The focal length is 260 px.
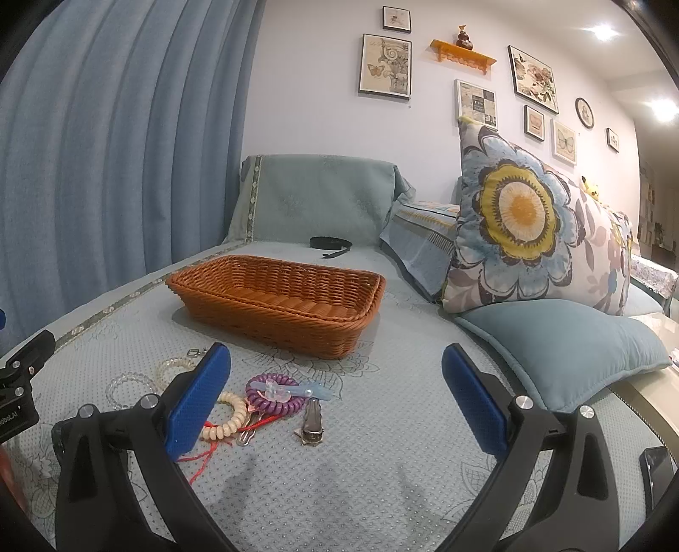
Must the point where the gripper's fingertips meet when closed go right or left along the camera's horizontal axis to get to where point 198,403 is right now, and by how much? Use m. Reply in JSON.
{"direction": "left", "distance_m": 0.050}

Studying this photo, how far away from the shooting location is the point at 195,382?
0.076 metres

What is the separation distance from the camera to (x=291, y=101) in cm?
123.4

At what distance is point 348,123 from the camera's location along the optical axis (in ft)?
4.175

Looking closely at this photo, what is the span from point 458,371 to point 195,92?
1.126 metres

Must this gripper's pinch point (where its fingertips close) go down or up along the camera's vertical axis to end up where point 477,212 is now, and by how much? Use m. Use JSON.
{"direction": "up", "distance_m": 0.144}

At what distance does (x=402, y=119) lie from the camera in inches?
49.65

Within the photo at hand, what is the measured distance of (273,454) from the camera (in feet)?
0.514

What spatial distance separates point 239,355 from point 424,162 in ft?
4.642

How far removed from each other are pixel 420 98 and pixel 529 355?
150.6 centimetres

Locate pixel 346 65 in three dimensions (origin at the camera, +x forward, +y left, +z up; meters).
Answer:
(1.166, -0.055, 1.232)

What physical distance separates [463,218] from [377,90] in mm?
1220

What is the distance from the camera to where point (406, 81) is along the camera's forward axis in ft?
3.843

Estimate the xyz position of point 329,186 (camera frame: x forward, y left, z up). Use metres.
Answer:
(1.205, 0.039, 0.429)

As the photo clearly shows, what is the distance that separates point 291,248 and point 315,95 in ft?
3.069

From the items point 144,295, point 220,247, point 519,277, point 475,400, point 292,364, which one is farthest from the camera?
point 220,247

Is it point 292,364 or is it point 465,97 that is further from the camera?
point 465,97

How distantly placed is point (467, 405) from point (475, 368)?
0.015 m

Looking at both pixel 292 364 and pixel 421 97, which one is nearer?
pixel 292 364

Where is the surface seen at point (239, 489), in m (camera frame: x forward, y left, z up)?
(0.121, 0.065, -0.142)

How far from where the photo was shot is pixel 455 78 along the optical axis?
3.808 feet

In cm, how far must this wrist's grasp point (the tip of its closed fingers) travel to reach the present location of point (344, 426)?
11.0

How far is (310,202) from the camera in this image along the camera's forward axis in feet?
3.949

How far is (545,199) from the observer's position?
0.346m

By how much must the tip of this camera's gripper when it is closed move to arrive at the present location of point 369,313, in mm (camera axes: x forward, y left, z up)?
(136, -31, -2)

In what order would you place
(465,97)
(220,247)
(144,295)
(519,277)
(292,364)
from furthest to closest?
(465,97) → (220,247) → (144,295) → (519,277) → (292,364)

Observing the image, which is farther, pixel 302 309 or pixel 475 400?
pixel 302 309
